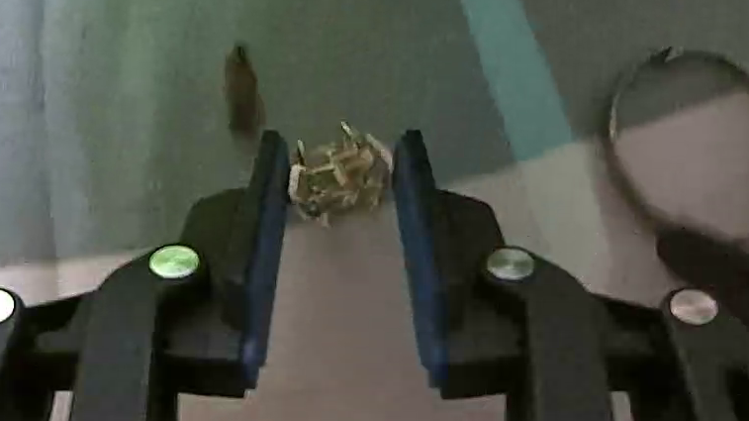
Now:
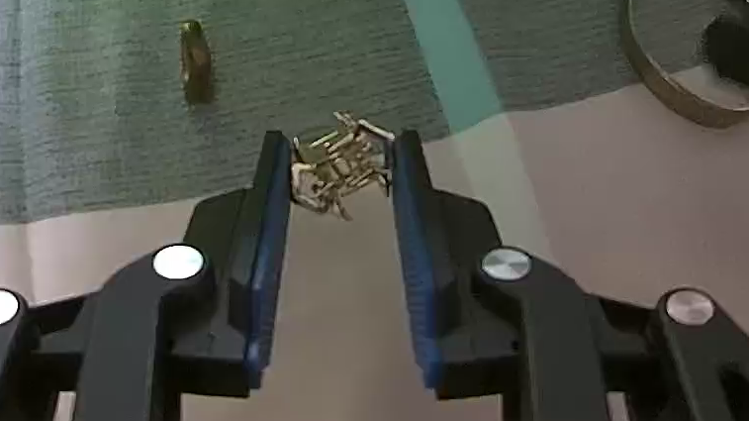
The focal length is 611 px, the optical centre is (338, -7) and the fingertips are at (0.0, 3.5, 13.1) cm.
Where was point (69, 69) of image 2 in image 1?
[99, 93]
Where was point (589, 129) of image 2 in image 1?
[659, 158]
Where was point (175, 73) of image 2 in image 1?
[215, 100]
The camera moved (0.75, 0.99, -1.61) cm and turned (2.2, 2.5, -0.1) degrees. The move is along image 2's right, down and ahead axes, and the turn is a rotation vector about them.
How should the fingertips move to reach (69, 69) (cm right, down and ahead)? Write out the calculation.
Same point in image 1: (99, 93)
Lens distortion: noticeable, but triangulation still works here
With the camera's turn undone = (99, 93) rotated by (-2.2, -2.5, 0.1) degrees = (66, 119)
Parallax in y = 119 - 69 = 50 px
Pixels from centre = 119 - (-7) = 126 px
Depth = (focal length * move down - pixels from centre * move ahead) / parallax = (611 * 0.99 - 126 * (-1.61)) / 50 = (604.89 - (-202.86)) / 50 = 807.75 / 50 = 16.2 cm
Right of the camera ≈ -7.7 cm
Down from the camera ≈ 2.2 cm
From the fingertips = (right, down, depth) - fingertips = (-7.7, 2.2, 16.2) - (0.0, 3.5, 13.1) = (-7.7, -1.3, 3.1) cm
Between the fingers? no
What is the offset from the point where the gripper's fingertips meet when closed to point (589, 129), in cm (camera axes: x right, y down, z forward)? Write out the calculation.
Same point in image 1: (659, 158)
Lens distortion: too large to triangulate
Estimated depth ≈ 15.7 cm
Right of the camera ≈ 7.0 cm
Down from the camera ≈ 3.8 cm
From the fingertips = (right, down, depth) - fingertips = (7.0, 3.8, 15.7) - (0.0, 3.5, 13.1) = (7.0, 0.3, 2.6) cm
Between the fingers? no
